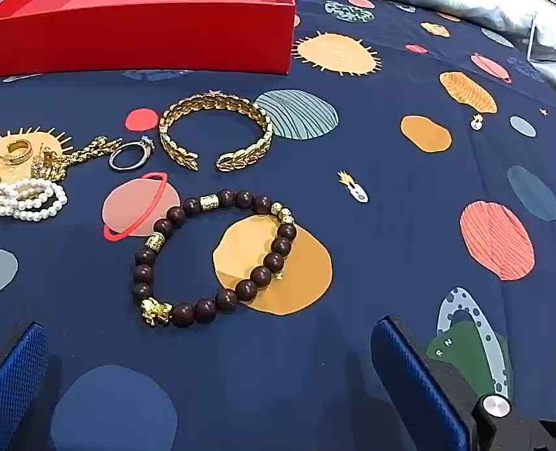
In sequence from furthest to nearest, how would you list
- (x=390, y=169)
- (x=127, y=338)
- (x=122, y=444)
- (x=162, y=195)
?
(x=390, y=169) → (x=162, y=195) → (x=127, y=338) → (x=122, y=444)

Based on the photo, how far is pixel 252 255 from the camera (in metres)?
0.16

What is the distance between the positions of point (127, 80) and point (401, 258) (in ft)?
0.65

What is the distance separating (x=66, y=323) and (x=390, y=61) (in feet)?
0.94

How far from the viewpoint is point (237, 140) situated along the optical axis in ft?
0.67

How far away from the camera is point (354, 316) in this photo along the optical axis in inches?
5.68

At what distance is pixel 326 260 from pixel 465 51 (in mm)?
310

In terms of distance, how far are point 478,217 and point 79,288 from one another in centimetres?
18.6

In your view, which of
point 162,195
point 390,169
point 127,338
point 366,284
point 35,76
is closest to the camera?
point 127,338

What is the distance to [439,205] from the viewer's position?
0.19 metres

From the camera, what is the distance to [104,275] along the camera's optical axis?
144 mm

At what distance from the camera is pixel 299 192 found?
18.3 centimetres

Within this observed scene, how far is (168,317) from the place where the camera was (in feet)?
0.43

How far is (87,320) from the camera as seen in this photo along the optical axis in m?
0.13

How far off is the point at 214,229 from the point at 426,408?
111mm

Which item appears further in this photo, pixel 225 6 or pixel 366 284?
pixel 225 6

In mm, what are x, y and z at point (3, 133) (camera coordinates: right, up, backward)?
(-162, 56, -193)

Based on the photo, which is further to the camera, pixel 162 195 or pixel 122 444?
pixel 162 195

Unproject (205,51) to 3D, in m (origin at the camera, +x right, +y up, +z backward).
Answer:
(-0.044, 0.111, -0.235)

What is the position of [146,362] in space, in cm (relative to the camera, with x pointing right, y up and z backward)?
(-4.3, -4.7, -12.4)

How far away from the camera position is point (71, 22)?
0.21 m

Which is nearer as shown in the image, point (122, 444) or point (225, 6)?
point (122, 444)

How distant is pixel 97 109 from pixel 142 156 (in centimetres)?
5.6
